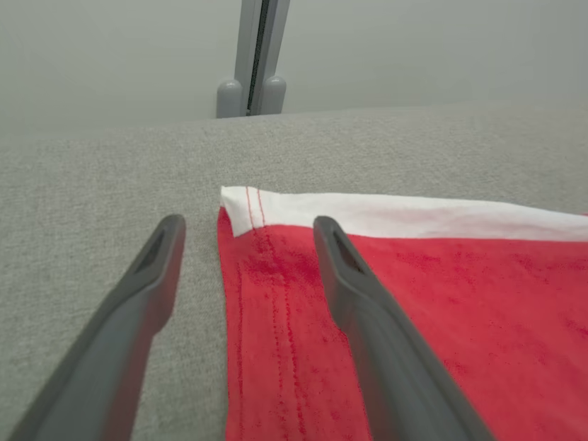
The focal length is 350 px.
> the depth at the garment near (446, 325)? Give it in cm.
15.5
> Quick one: depth of the surface at (473, 192)? Give it in cm.
22.4
> Going by depth from the camera, is the surface at (233, 384) the nearer one relative to the surface at (178, 43)?
yep
> Tell me how far into the scene the metal post near (259, 36) sits, measured from the camera. Give it in cm.
47.1
> Could you tell me how far apart the metal post near (259, 36) and the garment near (446, 325) really are? Give it in cm.
45.3
> Could you estimate how far the surface at (17, 124) is from the camera? Give it in cm.
42.3
> the camera and the surface at (332, 388) more than 5 centimetres apart?
yep
